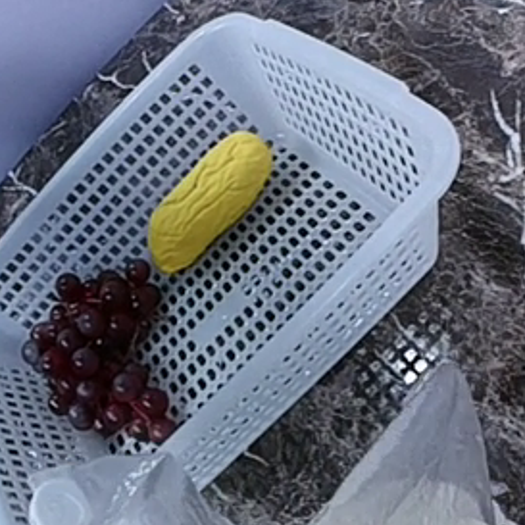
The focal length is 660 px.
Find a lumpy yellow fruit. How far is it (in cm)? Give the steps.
Location: (225, 181)
Edges: (152, 257), (266, 143)
Size in the image = sqrt((266 - 152)**2 + (257 - 143)**2) = 161 px
Physical size ~ 11.9 cm
Depth = focal length * physical size / size in the image = 660 * 11.9 / 161 = 48.8 cm
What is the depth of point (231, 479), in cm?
41.7
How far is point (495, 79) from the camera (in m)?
0.403
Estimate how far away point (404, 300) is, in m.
0.389
